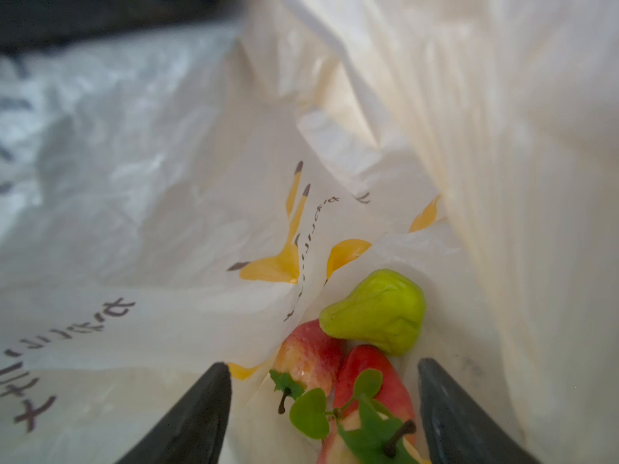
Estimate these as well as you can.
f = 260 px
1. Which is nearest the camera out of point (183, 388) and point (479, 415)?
point (479, 415)
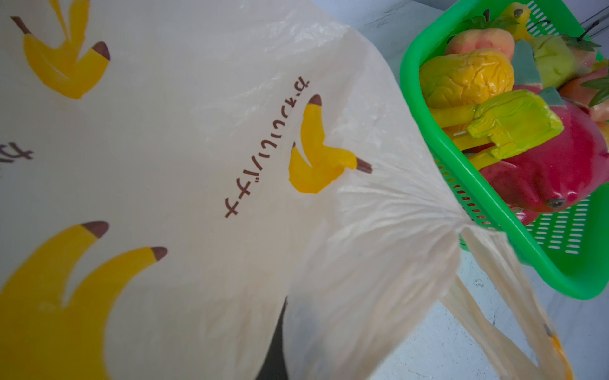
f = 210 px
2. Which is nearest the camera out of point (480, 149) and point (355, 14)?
point (480, 149)
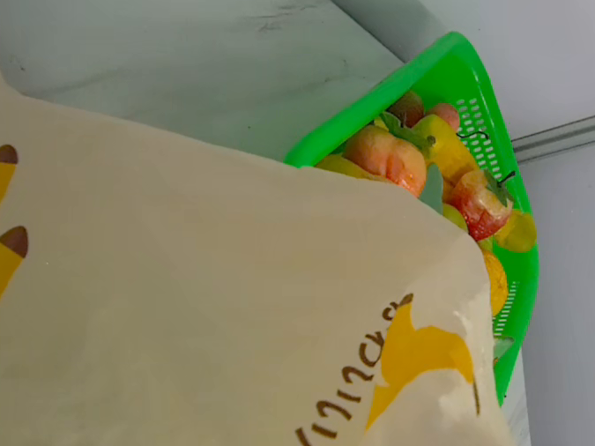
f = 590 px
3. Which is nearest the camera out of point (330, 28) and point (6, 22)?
point (6, 22)
